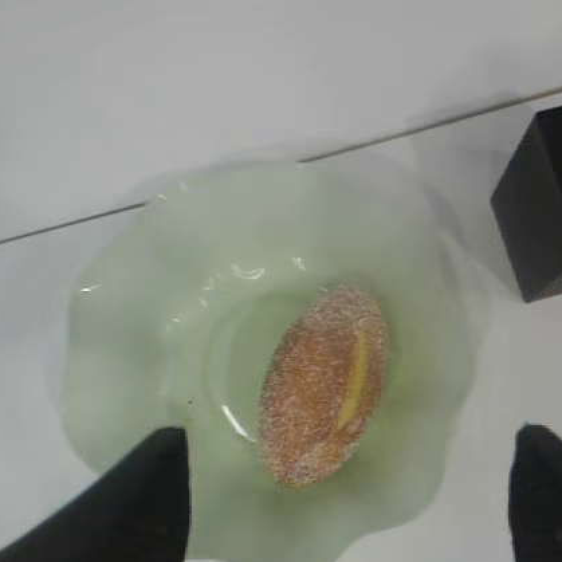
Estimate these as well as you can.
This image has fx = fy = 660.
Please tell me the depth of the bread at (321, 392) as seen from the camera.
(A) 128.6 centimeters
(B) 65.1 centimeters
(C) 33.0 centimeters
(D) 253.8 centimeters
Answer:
C
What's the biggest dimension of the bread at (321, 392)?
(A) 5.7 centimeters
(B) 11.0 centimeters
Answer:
B
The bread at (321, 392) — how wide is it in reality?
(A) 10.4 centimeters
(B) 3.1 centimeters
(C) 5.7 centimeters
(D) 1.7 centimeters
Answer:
C
